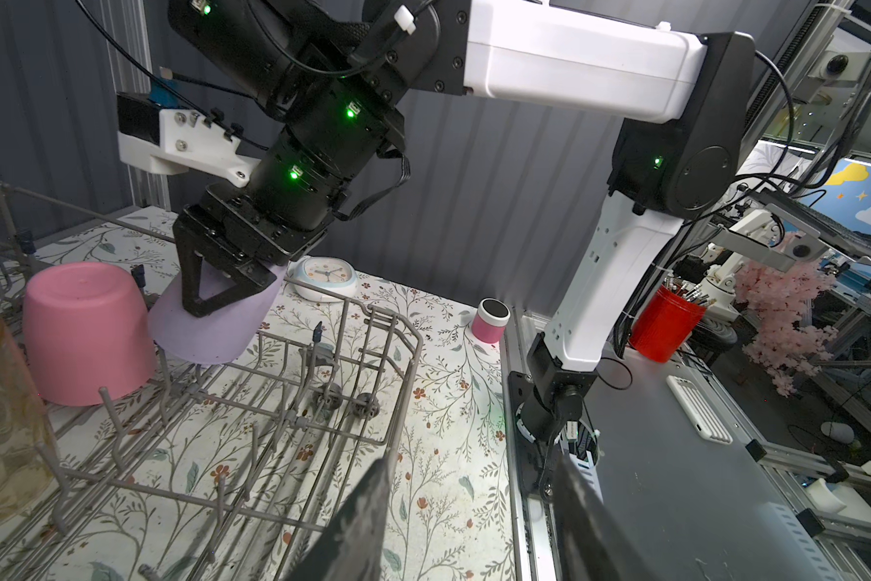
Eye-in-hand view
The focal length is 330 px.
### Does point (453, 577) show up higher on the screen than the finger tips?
no

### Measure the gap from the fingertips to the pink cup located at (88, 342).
364 mm

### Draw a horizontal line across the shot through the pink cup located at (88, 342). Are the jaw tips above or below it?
below

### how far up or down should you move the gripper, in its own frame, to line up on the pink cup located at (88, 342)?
down by 74 mm

